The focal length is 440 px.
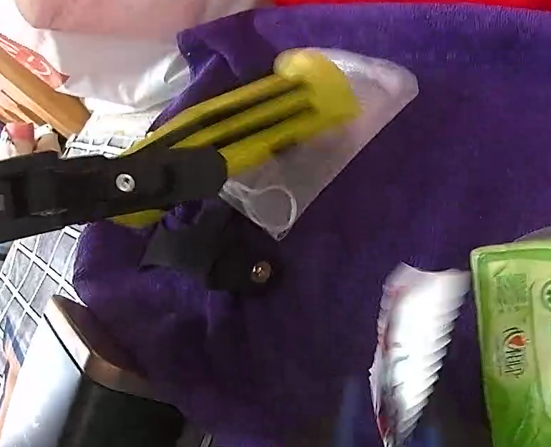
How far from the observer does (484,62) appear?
180 mm

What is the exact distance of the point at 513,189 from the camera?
15.3cm

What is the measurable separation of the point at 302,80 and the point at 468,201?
81 mm

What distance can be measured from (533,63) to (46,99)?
2.920 feet

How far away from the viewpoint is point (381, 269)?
0.17 m

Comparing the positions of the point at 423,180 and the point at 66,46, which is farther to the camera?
the point at 66,46

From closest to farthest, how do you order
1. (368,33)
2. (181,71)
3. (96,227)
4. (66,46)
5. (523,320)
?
(523,320), (368,33), (96,227), (66,46), (181,71)

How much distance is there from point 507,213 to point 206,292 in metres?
0.14

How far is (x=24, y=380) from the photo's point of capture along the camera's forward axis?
0.19 meters

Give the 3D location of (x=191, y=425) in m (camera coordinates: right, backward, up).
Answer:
(-0.044, -0.190, -0.092)

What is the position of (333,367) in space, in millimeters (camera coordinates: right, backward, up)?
(21, -160, -55)

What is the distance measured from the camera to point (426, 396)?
3.75 inches

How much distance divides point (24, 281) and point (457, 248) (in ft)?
1.26

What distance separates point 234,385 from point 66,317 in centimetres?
8.5

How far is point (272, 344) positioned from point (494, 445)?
0.335 ft

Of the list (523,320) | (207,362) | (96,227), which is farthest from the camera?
(96,227)

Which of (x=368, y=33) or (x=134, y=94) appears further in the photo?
(x=134, y=94)

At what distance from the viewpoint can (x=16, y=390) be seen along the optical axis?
0.19 m

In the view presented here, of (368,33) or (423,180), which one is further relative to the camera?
(368,33)

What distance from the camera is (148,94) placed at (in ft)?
1.05

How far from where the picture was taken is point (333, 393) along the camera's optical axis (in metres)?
0.15

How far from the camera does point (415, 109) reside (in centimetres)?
19.8

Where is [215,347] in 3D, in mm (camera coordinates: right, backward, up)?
(-28, -191, -54)
